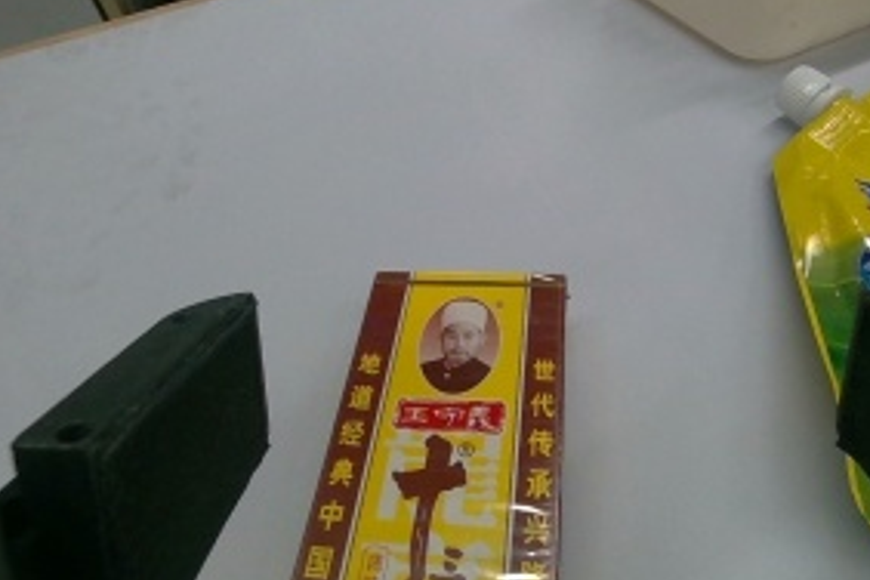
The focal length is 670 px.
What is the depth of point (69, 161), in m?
0.303
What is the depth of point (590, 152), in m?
0.276
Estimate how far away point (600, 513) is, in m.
0.175
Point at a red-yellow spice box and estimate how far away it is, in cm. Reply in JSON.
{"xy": [427, 572], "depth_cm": 14.5}
